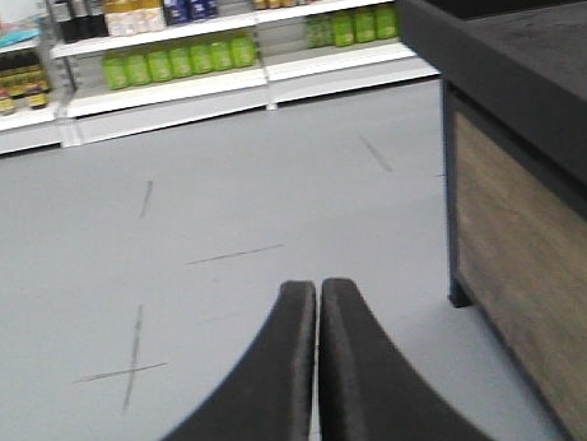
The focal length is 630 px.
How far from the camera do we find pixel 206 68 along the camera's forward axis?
2.970m

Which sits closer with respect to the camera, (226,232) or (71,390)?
(71,390)

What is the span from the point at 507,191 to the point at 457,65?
244mm

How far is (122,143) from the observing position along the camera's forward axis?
2792 millimetres

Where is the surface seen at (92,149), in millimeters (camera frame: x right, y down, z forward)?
(-878, -311, 2782)

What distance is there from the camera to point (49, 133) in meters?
2.813

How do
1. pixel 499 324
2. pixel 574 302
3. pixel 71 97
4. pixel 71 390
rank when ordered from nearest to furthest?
pixel 574 302 < pixel 499 324 < pixel 71 390 < pixel 71 97

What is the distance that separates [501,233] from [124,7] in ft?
6.930

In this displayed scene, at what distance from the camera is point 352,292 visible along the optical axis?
0.109 metres

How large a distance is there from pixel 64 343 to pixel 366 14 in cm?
208.3

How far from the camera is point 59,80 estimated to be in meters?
3.098

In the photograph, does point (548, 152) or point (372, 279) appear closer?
point (548, 152)

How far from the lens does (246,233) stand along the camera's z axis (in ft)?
6.482

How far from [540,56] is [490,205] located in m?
0.298

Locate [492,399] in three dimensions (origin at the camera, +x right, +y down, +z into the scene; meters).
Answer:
(0.398, 0.357, 1.295)

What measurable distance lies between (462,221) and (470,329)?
0.894 ft

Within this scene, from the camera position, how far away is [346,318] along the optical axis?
0.330ft

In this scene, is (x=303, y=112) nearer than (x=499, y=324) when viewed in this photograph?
No

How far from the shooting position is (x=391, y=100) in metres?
2.796

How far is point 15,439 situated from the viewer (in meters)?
1.395

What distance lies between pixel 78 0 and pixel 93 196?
94.7 cm

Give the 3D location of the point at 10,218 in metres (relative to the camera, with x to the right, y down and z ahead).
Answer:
(-1.004, -0.010, 2.304)

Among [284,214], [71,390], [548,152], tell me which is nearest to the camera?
[548,152]
